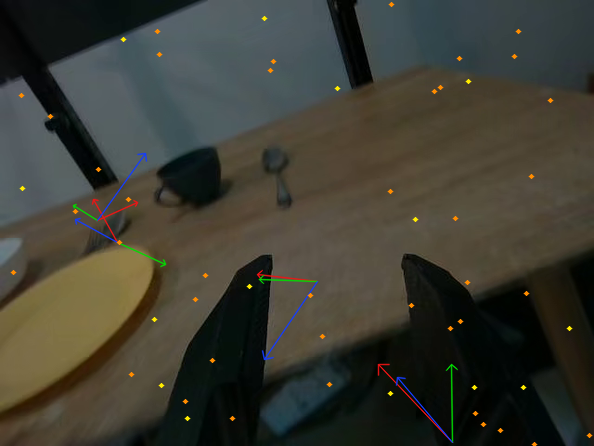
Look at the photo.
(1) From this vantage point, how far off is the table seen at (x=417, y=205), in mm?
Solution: 348
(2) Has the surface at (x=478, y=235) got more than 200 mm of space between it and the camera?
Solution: yes
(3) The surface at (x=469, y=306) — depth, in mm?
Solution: 81
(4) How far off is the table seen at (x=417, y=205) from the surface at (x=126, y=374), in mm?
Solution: 285
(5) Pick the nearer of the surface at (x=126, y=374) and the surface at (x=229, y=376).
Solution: surface at (x=229, y=376)
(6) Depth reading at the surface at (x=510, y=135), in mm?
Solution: 400
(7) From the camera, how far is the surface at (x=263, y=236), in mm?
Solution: 402
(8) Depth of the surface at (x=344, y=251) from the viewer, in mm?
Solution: 326
